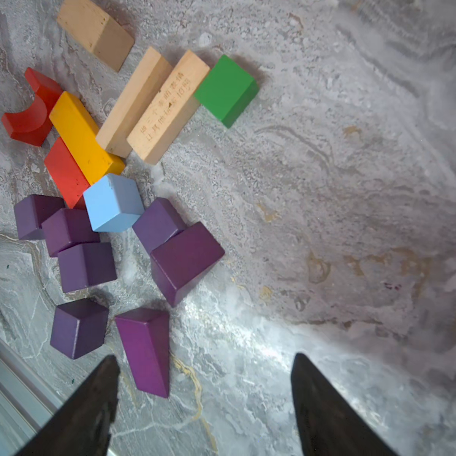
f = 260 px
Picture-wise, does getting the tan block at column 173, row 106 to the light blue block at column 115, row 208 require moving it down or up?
down
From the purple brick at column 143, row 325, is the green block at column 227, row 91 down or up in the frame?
up
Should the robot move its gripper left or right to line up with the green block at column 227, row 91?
right
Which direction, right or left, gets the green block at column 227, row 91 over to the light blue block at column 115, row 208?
left
